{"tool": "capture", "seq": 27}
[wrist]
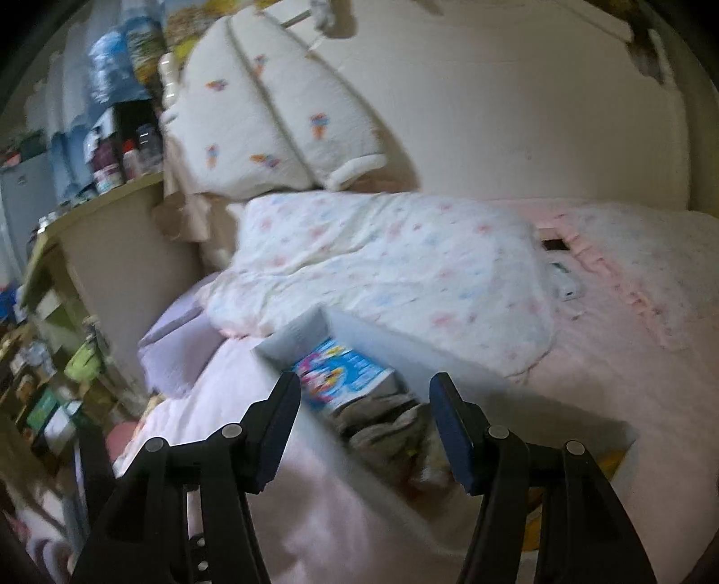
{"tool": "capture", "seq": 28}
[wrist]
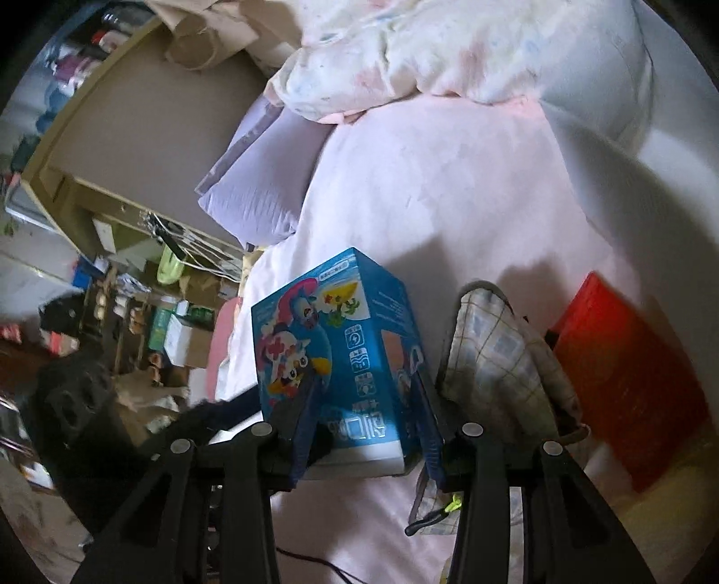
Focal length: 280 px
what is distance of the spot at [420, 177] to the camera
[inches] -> 7.3 inches
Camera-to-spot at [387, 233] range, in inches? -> 7.7 inches
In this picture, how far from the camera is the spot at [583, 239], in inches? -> 4.5 inches
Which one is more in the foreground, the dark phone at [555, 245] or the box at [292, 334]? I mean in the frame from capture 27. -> The box
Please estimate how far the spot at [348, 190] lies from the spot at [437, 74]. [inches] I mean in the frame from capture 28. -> 5.2 inches
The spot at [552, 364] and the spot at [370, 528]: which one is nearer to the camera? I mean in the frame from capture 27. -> The spot at [370, 528]
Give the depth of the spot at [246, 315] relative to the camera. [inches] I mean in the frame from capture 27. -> 17.4 inches
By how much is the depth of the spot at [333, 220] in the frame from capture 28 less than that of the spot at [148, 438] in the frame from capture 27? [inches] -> 3.0 inches
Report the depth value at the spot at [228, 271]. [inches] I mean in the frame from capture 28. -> 24.2 inches
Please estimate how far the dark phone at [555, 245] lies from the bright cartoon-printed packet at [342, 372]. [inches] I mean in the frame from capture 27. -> 21.7 inches
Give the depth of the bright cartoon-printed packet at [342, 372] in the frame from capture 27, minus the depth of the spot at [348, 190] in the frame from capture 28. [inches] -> 2.2 inches
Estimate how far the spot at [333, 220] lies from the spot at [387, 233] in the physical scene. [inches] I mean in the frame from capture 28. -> 2.5 inches
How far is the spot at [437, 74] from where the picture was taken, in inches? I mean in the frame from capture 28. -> 6.2 inches
